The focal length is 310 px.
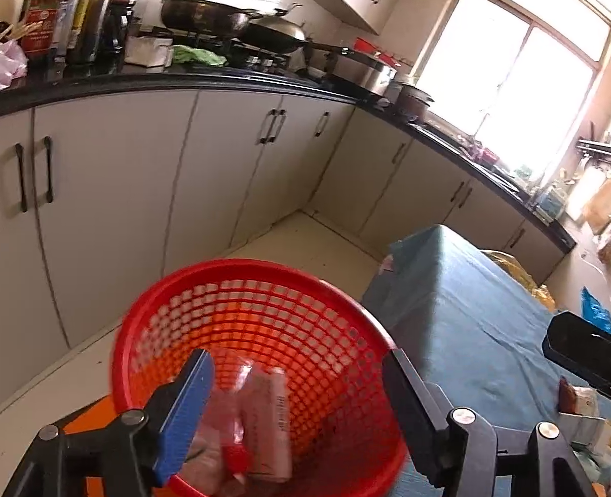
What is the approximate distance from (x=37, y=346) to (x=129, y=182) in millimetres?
489

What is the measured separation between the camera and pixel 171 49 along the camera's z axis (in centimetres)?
52.5

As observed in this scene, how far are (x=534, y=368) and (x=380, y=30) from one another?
2.201 metres

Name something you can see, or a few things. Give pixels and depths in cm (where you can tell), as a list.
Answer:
- red perforated plastic basket [343,417]: 22.6 cm
- blue-grey cloth [478,321]: 35.2 cm
- pale pink carton [270,427]: 21.2 cm
- crumpled clear plastic wrapper [225,412]

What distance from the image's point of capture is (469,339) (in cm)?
31.2

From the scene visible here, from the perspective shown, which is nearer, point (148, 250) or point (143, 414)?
point (143, 414)

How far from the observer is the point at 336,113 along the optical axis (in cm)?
141.8

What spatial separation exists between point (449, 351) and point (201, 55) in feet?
2.701

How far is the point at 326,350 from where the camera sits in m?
0.268

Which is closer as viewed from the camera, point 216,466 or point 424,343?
point 216,466

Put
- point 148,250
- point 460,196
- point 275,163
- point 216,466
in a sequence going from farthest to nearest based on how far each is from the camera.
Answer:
point 460,196
point 275,163
point 148,250
point 216,466

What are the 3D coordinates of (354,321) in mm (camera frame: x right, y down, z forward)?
(43, 63, 263)

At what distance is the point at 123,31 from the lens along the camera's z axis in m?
0.482

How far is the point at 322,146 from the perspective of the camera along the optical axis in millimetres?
1535

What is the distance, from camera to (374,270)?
1.755 m

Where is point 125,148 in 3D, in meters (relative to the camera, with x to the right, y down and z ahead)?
(-0.369, -0.215, 0.545)

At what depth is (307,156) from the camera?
4.731 ft

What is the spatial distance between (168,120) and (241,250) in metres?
0.864
